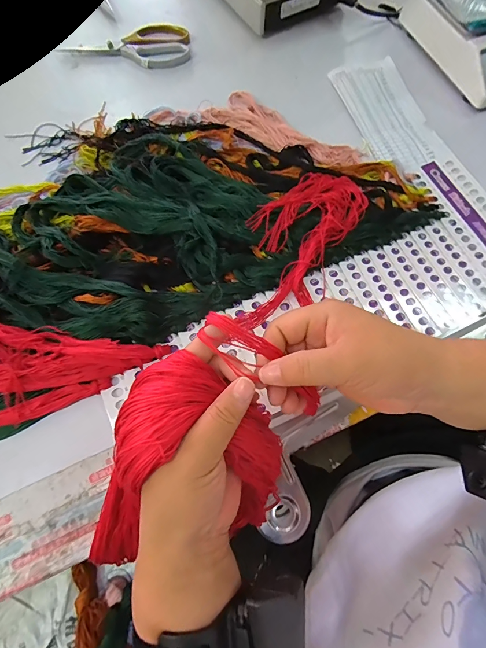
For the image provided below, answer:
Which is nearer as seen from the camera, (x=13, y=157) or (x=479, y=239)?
(x=479, y=239)

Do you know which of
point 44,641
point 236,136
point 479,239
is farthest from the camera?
point 44,641

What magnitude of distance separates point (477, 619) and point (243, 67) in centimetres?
73.7

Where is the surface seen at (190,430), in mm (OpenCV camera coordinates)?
(-32, 63, 196)

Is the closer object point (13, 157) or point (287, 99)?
point (13, 157)

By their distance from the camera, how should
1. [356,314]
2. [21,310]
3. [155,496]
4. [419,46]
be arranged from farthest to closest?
[419,46] → [21,310] → [356,314] → [155,496]

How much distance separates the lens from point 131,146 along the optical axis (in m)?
0.45

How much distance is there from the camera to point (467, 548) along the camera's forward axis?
0.689 feet

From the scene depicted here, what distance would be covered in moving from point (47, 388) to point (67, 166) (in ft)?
1.01

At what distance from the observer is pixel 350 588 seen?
0.26m

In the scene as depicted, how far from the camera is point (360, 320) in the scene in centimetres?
21.4

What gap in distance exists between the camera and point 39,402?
1.138ft

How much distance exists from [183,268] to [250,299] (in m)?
0.09

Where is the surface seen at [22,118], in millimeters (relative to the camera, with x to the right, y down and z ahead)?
(-342, -318, 510)

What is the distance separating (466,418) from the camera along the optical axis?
22.2 cm

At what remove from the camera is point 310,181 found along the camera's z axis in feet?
1.39

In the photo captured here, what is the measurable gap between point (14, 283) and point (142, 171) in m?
0.20

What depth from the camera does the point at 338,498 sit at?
37.9cm

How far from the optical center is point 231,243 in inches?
15.43

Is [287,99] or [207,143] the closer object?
[207,143]

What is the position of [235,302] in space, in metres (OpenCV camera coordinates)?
(-0.009, -0.025, 0.387)

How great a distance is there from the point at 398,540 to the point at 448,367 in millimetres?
165

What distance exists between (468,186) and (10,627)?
1.28 m
